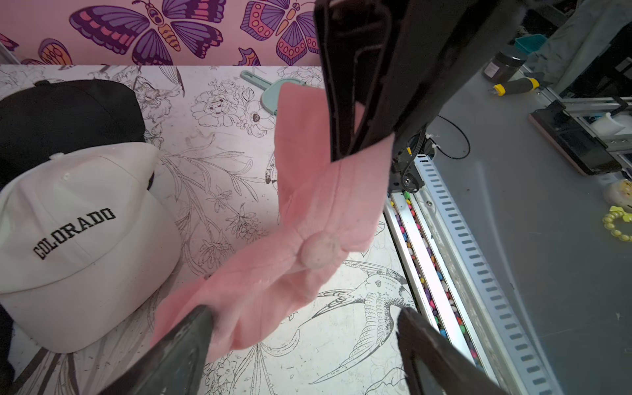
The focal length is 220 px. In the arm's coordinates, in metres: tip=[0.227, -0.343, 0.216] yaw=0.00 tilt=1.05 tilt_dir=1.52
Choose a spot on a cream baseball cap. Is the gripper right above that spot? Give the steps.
Cream baseball cap: pixel (91, 236)
Spot straight below the gripper: (293, 337)
Offset right in the image ≈ -0.244 m
Offset up in the image ≈ 0.095 m
Image right, in the arm's axes = (cos(yaw), sin(yaw)) = (cos(0.00), sin(0.00)) = (1.000, 0.000)
Image up, in the arm's axes = (-sin(yaw), cos(yaw)) = (0.000, 1.000)
Move = offset right × image right + offset up × image up = -0.244 × (1.000, 0.000) + 0.095 × (0.000, 1.000) = (-0.244, 0.095) m
New position = tip + move = (0.227, -0.343) + (-0.244, 0.095) = (-0.017, -0.248) m
Length of the move = √((-0.244)² + 0.095²) = 0.262 m
Lined up (within 0.02 m)? 0.262 ≥ 0.02, so no
